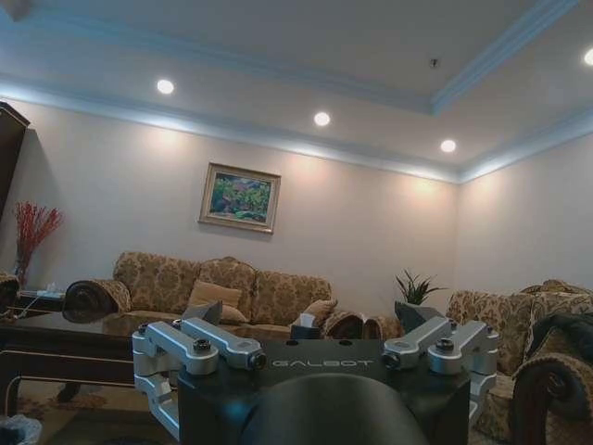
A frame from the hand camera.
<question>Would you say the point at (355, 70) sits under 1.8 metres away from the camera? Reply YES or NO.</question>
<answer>NO.</answer>
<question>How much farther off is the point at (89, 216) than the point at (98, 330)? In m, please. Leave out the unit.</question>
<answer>1.99</answer>
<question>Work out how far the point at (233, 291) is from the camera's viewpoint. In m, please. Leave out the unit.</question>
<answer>3.36</answer>
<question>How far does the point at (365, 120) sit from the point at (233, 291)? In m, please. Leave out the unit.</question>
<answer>2.12</answer>
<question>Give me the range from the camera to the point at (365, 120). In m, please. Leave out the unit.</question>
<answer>3.66</answer>
